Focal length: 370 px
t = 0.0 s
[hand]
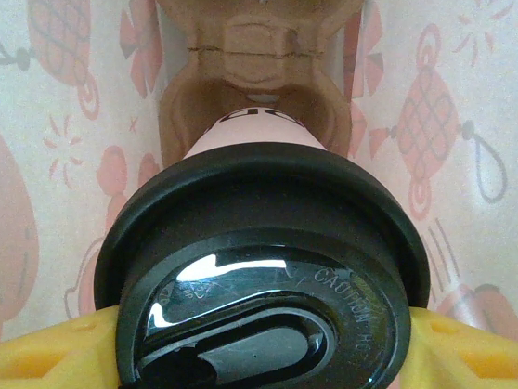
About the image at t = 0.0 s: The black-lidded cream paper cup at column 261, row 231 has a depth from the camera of 6.9 centimeters.
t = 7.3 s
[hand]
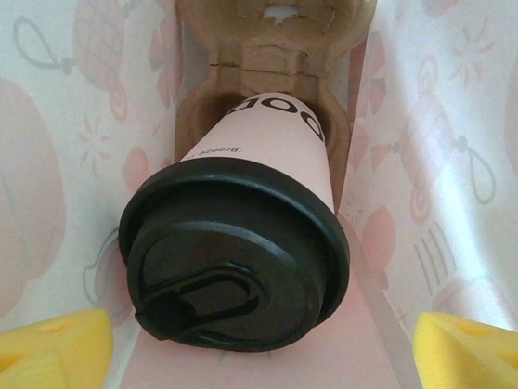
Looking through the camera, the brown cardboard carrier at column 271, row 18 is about 23.1 centimeters away.
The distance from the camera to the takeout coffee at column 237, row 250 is 11.8 centimeters.
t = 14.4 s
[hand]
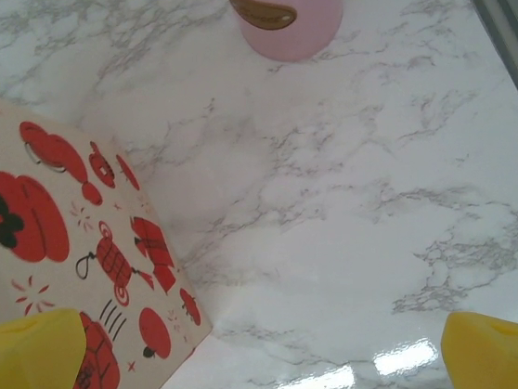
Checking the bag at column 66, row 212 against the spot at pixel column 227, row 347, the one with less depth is the bag at column 66, row 212.
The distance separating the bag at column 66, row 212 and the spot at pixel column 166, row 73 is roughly 21.4 centimeters.
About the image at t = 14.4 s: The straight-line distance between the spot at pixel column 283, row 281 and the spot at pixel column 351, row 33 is 25.5 centimeters.
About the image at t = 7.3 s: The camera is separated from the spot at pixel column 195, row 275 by 12.5 centimeters.
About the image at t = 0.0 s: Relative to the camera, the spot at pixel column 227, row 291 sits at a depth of 7.6 centimeters.
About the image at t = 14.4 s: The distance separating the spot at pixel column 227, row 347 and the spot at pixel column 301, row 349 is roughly 7.2 centimeters.
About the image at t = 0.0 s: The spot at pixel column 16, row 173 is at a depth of 8.6 centimeters.
